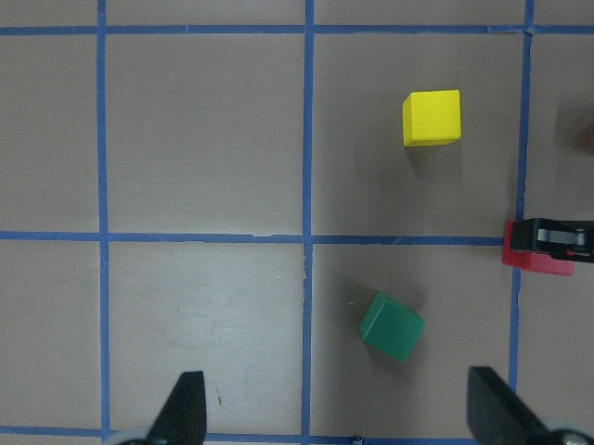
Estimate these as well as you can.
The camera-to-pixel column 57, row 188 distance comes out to 50.5 centimetres.
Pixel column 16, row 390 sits 51.9 centimetres from the camera.
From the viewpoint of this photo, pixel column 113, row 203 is 50.3 centimetres away.
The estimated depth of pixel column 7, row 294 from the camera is 51.3 centimetres.
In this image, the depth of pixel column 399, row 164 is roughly 49.0 centimetres.
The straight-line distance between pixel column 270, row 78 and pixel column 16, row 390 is 48.4 centimetres.
